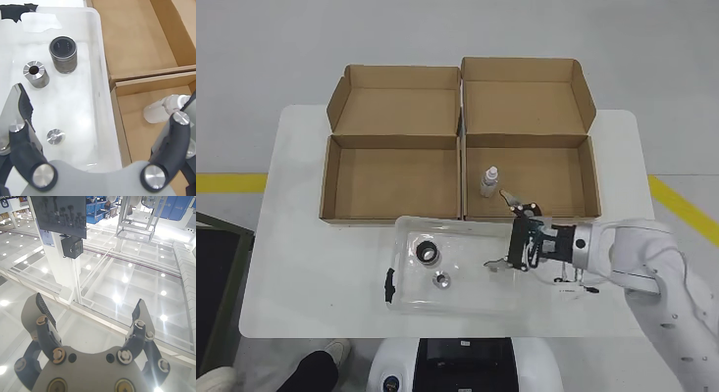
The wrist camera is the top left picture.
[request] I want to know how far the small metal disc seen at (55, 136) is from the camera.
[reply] 25.3 centimetres.
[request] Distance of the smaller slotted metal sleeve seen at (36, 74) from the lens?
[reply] 27.2 centimetres.
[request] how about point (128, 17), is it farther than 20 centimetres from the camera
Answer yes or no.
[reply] Yes.
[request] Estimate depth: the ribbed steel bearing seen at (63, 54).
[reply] 26.8 centimetres.
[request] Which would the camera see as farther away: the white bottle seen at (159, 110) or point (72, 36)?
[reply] Point (72, 36).
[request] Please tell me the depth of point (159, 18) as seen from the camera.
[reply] 38.7 centimetres.
